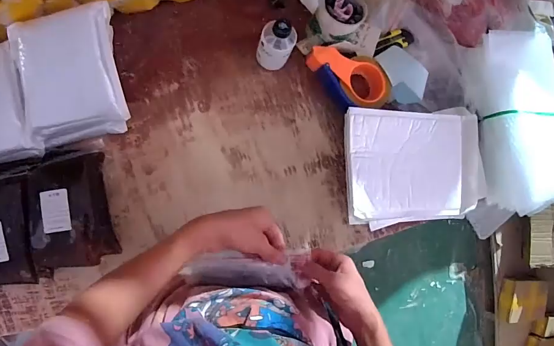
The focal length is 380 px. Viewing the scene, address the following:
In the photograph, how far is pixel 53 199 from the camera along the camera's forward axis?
52.9cm

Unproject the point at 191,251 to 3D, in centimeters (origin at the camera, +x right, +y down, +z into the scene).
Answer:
(-9.4, 8.7, 40.5)

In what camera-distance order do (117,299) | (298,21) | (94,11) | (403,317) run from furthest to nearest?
(403,317)
(298,21)
(94,11)
(117,299)

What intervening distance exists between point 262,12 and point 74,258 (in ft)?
1.905

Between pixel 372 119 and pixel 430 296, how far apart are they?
111.4cm

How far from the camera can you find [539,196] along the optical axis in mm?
654

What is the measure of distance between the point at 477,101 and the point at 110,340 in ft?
2.543

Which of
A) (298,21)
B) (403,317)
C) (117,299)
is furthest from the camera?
(403,317)

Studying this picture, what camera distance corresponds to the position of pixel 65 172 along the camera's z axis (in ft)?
1.783

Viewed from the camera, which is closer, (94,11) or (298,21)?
(94,11)

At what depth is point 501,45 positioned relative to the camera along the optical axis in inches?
25.37

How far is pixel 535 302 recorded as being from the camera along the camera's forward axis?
137.5 centimetres

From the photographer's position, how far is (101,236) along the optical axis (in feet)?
1.899

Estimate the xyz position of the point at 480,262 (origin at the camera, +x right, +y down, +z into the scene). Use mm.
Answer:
(900, 370, 1445)

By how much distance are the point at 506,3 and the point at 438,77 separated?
270 millimetres

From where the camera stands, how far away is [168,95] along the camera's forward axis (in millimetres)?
672

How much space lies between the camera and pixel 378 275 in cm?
143.7

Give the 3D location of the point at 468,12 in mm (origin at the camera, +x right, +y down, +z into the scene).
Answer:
(435, -363, 711)

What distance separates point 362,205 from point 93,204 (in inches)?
18.20

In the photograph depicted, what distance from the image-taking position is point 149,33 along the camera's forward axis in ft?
2.205

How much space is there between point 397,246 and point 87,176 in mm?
1214

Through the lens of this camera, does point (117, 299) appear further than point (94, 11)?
No
